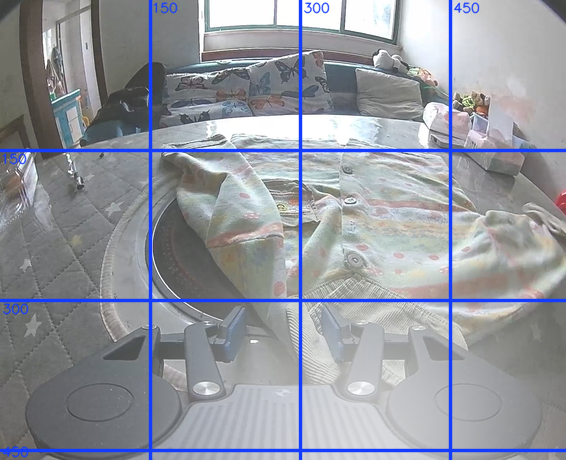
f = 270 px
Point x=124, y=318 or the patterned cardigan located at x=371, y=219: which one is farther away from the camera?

the patterned cardigan located at x=371, y=219

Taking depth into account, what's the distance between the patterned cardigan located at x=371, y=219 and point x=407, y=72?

about 233.9 cm

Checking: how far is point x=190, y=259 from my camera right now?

about 21.2 cm

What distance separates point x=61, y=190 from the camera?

about 30.6 cm

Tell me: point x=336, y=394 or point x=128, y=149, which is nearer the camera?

point x=336, y=394

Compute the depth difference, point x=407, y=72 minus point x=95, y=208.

about 158.7 cm

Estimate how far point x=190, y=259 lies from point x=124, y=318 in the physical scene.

about 7.4 cm

